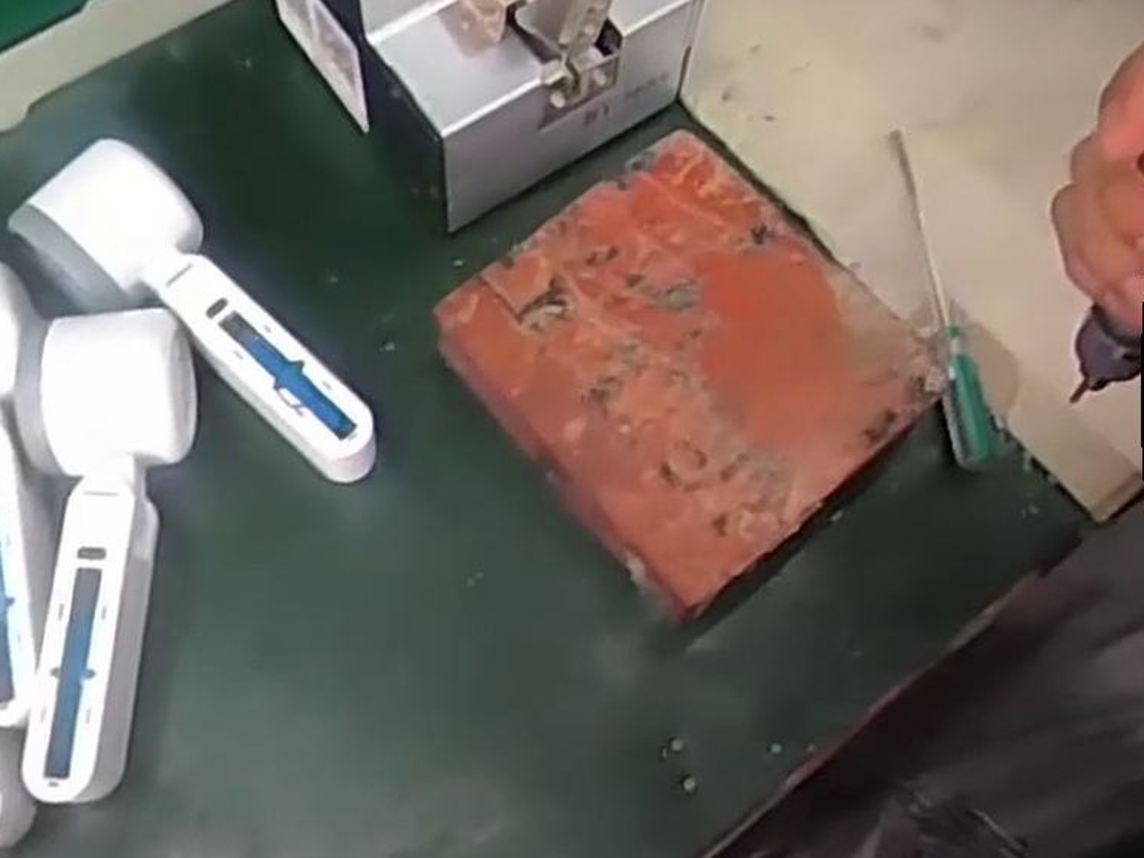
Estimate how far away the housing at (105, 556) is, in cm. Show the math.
Edges: (102, 315), (102, 797)
Actual span parallel to the image plane ≈ 17.1 cm
Span in pixels = 797 - 315 = 482 px
Focal length ≈ 1230 px
Depth = focal length · actual span / span in pixels = 1230 · 17.1 / 482 = 43.6 cm
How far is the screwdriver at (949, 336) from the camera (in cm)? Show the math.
Edges: (903, 135), (975, 469)
Actual span parallel to the image plane ≈ 13.9 cm
Span in pixels = √((975 - 903)² + (469 - 135)²) = 342 px
Depth = focal length · actual span / span in pixels = 1230 · 13.9 / 342 = 50.0 cm
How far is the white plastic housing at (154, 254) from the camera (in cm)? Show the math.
Edges: (56, 172), (362, 479)
Actual span parallel to the image plane ≈ 16.7 cm
Span in pixels = √((362 - 56)² + (479 - 172)²) = 433 px
Depth = focal length · actual span / span in pixels = 1230 · 16.7 / 433 = 47.4 cm
